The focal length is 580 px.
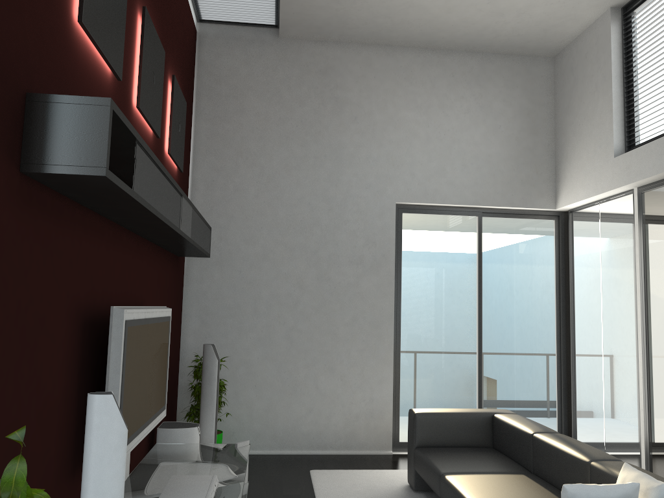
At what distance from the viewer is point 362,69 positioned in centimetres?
647

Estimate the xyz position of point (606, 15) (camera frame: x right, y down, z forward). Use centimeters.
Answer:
(270, -229, 566)

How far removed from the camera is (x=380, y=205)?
6334 mm

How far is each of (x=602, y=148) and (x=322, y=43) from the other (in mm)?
3159

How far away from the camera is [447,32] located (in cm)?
618

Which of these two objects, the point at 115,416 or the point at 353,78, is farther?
the point at 353,78

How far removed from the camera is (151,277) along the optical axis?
4433mm

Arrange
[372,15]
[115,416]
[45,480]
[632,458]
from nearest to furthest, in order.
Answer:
[115,416] → [45,480] → [632,458] → [372,15]

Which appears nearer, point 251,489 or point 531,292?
point 251,489

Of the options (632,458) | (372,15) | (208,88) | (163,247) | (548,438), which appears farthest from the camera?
(208,88)

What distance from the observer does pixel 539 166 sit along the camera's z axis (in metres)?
6.57

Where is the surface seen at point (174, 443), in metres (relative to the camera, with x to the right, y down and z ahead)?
(-1.24, 1.53, 4.50)

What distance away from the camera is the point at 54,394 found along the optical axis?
8.26 ft

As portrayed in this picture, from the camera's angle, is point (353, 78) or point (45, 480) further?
point (353, 78)

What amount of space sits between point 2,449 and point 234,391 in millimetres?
4004

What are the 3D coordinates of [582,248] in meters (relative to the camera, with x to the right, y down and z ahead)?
(2.72, -0.01, 6.25)

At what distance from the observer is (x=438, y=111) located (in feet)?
21.4

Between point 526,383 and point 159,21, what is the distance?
519 centimetres

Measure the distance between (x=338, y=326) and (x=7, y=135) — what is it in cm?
450

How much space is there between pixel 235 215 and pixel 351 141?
4.96 feet

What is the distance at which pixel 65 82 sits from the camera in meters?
2.51

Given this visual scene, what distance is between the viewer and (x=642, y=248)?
5202 millimetres

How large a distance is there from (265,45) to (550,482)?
509cm
